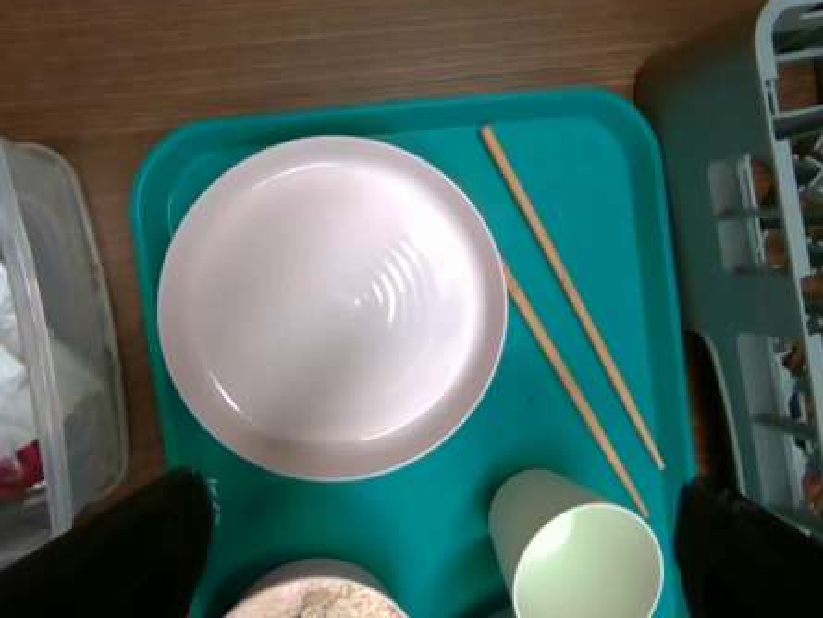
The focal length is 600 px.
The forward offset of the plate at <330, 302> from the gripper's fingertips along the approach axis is 0.232 m.
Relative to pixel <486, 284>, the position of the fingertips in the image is lower.
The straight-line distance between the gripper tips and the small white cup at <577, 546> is 0.241 m.
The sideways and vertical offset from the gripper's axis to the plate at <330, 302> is 0.065 m to the left and 0.086 m down.
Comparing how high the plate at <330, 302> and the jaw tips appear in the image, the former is higher.
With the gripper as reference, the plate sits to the left.
